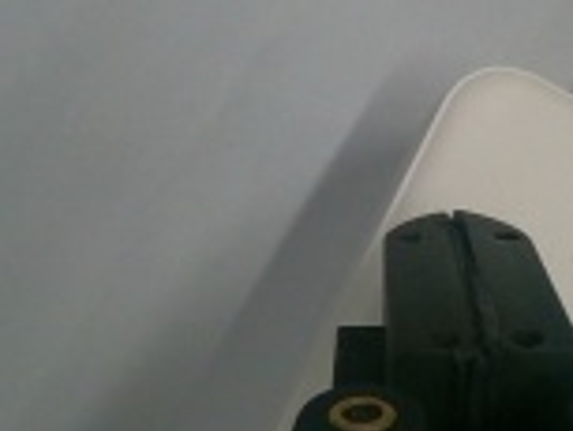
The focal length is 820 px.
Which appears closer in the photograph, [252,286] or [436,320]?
[436,320]

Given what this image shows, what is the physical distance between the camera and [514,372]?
7.6 cm

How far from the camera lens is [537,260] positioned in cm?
9.1

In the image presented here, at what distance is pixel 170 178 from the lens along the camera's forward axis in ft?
0.483

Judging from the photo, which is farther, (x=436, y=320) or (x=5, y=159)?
(x=5, y=159)

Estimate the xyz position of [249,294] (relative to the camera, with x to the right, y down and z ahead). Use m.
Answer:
(-0.006, 0.014, 0.142)

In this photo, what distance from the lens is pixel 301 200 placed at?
0.148 meters

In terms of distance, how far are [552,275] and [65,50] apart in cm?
9.5

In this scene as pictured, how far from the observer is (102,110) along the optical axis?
0.150 metres

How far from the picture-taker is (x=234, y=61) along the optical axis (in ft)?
0.510

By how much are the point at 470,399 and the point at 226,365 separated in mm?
67

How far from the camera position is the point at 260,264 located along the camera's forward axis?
0.144 metres

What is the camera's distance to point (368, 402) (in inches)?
2.91

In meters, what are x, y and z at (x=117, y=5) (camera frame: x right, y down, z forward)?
(-0.031, -0.039, 0.156)

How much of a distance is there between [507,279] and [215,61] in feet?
0.278

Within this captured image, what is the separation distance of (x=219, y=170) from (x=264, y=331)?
0.030 metres

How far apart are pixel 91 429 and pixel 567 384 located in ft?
0.274

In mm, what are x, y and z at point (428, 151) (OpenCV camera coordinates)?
(22, -10, 122)

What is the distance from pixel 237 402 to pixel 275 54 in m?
0.065

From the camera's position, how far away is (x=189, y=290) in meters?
0.141
